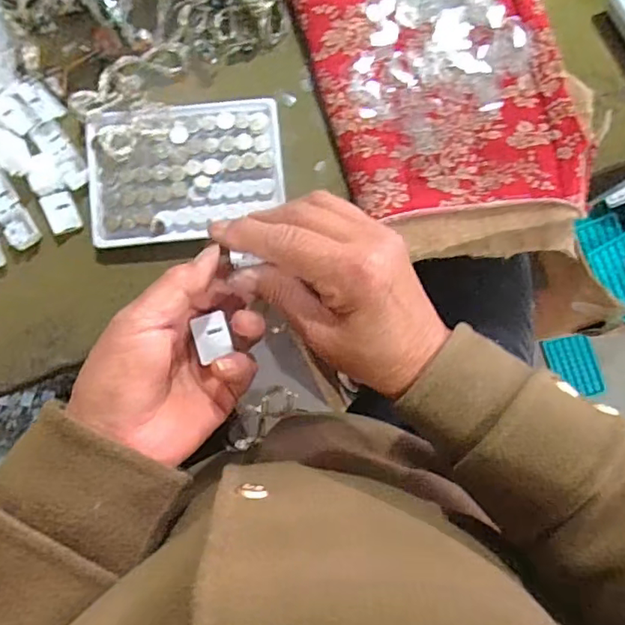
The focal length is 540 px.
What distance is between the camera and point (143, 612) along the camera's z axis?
0.217 m

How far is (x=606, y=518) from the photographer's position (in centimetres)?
26.1

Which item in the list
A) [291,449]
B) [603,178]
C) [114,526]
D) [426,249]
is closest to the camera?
[114,526]

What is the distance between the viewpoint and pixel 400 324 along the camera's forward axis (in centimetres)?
27.1

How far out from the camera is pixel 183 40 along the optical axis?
1.234 ft

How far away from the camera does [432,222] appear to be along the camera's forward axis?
359 millimetres

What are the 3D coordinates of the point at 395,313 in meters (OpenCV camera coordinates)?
(0.041, 0.001, 0.267)

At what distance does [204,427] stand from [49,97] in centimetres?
25.8

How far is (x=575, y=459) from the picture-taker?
25.7cm

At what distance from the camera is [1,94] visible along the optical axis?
365mm

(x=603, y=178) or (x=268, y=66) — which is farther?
(x=603, y=178)

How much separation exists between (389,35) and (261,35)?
9.0 cm

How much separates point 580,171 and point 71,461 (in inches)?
13.89

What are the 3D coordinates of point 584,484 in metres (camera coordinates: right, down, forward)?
(0.128, 0.081, 0.254)

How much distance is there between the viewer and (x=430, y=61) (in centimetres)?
37.4

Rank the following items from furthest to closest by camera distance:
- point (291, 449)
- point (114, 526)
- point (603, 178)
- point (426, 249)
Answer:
point (603, 178) > point (291, 449) > point (426, 249) > point (114, 526)

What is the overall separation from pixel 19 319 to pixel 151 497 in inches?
6.84

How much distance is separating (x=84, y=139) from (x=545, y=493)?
0.353 m

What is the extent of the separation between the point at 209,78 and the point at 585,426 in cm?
32.6

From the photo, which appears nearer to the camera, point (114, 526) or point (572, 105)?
point (114, 526)

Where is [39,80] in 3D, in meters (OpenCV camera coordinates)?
(-0.186, -0.158, 0.367)

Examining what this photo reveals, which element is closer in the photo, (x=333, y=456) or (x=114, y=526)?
(x=114, y=526)

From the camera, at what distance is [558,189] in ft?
1.186
